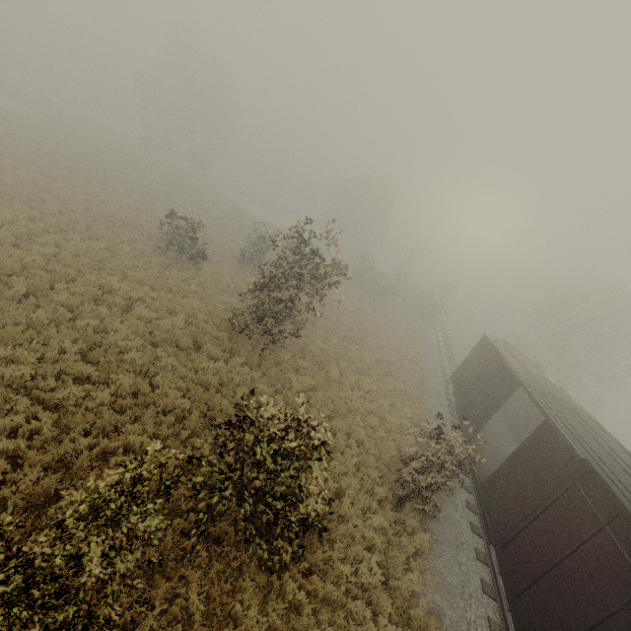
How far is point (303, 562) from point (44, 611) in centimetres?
498

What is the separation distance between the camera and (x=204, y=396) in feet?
34.6

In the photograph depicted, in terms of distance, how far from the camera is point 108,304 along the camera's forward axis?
42.1 feet

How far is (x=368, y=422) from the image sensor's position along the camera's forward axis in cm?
1441

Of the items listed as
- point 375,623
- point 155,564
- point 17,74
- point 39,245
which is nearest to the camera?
point 155,564

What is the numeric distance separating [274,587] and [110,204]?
79.7 feet

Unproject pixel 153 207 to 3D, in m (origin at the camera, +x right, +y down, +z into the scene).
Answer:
(-13.80, -9.19, 26.84)

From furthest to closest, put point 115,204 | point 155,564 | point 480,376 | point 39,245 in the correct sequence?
point 115,204, point 480,376, point 39,245, point 155,564

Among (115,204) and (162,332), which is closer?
(162,332)

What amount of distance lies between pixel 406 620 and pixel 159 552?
621cm

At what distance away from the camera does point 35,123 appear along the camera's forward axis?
3247cm

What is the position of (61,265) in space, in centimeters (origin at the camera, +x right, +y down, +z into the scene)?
(-1062, -208, 1320)

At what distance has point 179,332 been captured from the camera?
12992 millimetres

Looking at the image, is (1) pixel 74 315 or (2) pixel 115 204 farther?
(2) pixel 115 204

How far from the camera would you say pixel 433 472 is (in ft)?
35.3

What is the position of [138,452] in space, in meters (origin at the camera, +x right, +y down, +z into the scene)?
(-4.58, 3.53, 8.16)

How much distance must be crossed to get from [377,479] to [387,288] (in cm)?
3358

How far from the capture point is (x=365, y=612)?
734 centimetres

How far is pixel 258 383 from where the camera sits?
1277 centimetres

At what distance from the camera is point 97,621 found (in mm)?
4359
